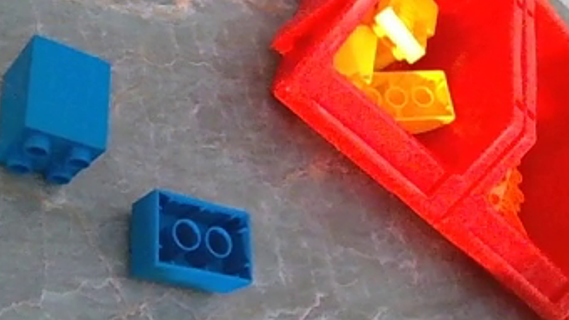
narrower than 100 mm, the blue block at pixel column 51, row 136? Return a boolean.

True

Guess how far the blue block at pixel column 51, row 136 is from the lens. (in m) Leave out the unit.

0.229

